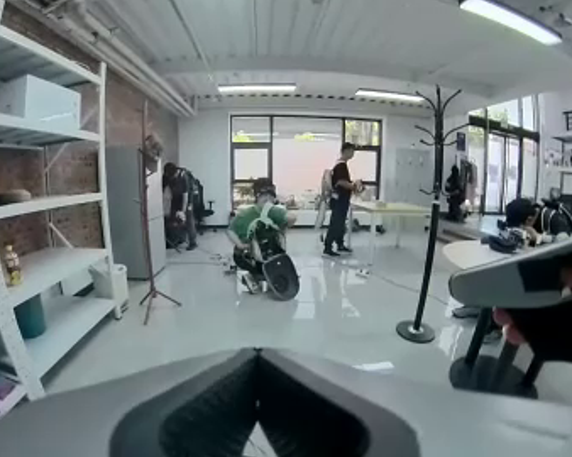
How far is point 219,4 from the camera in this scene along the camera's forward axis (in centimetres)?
203.0

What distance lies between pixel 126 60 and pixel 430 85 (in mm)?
4270

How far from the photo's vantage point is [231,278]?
8.926 feet

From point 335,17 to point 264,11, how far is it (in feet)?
2.498

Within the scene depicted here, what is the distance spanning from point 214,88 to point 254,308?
4.261 meters

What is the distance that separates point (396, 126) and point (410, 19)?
301.4cm

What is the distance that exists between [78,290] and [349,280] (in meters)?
2.770

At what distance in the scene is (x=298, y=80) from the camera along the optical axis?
13.676ft

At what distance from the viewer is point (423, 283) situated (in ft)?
5.428

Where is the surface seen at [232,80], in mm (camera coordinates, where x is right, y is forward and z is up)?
(-894, 4083, 2620)

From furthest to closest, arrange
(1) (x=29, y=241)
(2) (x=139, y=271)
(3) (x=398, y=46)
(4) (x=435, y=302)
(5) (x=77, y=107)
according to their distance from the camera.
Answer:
(3) (x=398, y=46)
(2) (x=139, y=271)
(4) (x=435, y=302)
(1) (x=29, y=241)
(5) (x=77, y=107)

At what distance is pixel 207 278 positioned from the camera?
106.07 inches

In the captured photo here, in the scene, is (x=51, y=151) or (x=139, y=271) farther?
(x=139, y=271)

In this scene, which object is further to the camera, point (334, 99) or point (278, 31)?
point (334, 99)

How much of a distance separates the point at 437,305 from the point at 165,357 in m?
2.269

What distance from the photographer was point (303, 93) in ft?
15.843

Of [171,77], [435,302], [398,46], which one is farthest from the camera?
[171,77]

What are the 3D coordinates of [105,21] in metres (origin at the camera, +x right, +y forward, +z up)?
(-1.833, 1.878, 2.227)

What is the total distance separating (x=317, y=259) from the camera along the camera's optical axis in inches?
137.62

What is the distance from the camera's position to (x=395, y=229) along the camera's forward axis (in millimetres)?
5296

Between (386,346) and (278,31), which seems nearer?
(386,346)

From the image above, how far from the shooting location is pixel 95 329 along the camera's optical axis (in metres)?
1.542

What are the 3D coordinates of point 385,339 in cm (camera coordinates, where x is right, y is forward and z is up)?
(70.6, 167.7, -77.3)
